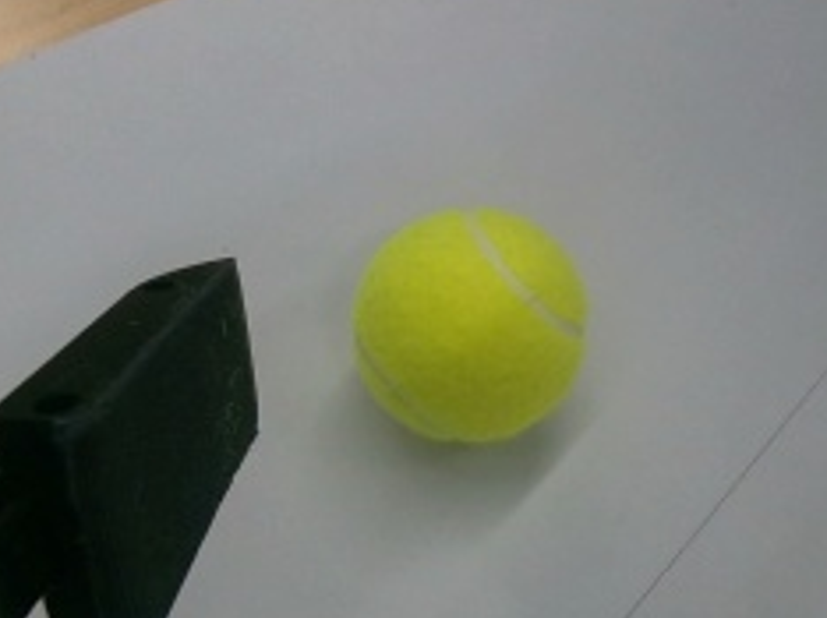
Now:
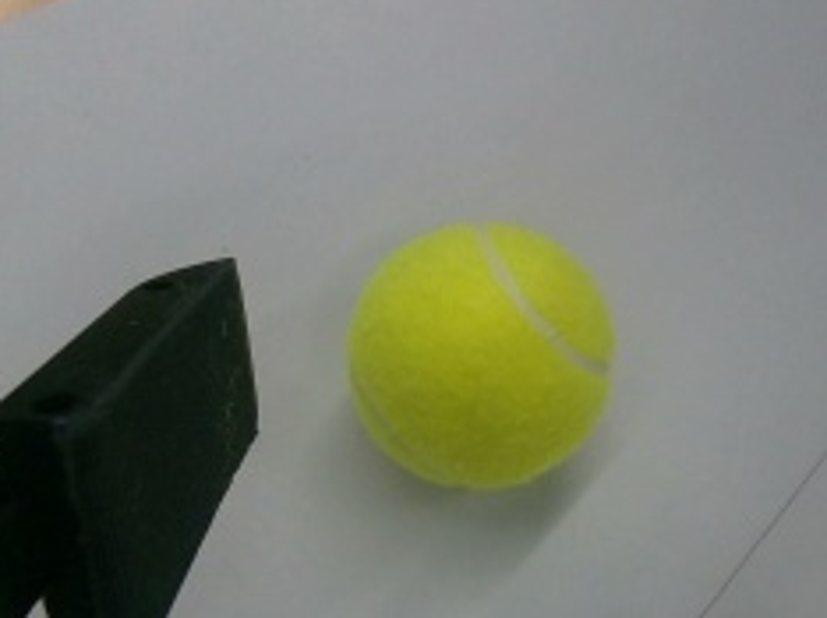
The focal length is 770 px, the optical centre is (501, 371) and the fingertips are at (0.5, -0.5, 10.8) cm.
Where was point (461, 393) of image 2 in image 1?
[452, 348]
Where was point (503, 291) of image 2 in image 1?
[487, 259]
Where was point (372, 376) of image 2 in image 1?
[374, 337]
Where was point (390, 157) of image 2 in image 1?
[388, 162]
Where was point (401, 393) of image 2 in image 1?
[399, 351]
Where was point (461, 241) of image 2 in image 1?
[450, 221]
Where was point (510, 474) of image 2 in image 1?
[498, 426]
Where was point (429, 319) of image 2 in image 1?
[422, 285]
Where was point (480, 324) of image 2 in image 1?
[467, 287]
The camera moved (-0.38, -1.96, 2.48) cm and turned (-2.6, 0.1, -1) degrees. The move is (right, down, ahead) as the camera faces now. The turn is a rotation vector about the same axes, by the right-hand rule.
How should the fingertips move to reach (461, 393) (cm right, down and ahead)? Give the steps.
Same point in image 1: (452, 348)
Lens distortion: small
With the camera's turn undone = (452, 348) rotated by (2.6, -0.1, 1) degrees = (451, 312)
Shift in y = 312 - 393 = -81 px
Pixels from centre = 312 - 371 = -59 px
Depth = (focal length · move down - pixels from centre · move ahead) / shift = (770 · (-1.96) - (-59) · 2.48) / (-81) = (-1509.2 - (-146.32)) / (-81) = -1362.88 / (-81) = 16.8 cm
Right of the camera = (x - centre x) · depth / focal length = (461 - 501) · 16.8 / 770 = -0.9 cm
Down from the camera = (y - centre y) · depth / focal length = (393 - 371) · 16.8 / 770 = 0.5 cm
Offset = (right, down, depth) - fingertips = (-0.9, 0.5, 16.8) - (0.5, -0.5, 10.8) = (-1.4, 1.0, 6.0) cm
Between the fingers? no
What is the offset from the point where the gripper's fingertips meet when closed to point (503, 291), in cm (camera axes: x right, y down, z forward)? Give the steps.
Same point in image 1: (487, 259)
Lens distortion: small
With the camera's turn undone = (487, 259) rotated by (2.6, -0.1, 1) degrees = (488, 223)
Shift in y = 223 - 291 = -68 px
Pixels from centre = 223 - 371 = -148 px
Depth = (focal length · move down - pixels from centre · move ahead) / shift = (770 · (-1.96) - (-148) · 2.48) / (-68) = (-1509.2 - (-367.04)) / (-68) = -1142.16 / (-68) = 16.8 cm
Right of the camera = (x - centre x) · depth / focal length = (503 - 501) · 16.8 / 770 = 0.0 cm
Down from the camera = (y - centre y) · depth / focal length = (291 - 371) · 16.8 / 770 = -1.7 cm
Offset = (right, down, depth) - fingertips = (0.0, -1.7, 16.8) - (0.5, -0.5, 10.8) = (-0.5, -1.2, 6.0) cm
Between the fingers? no
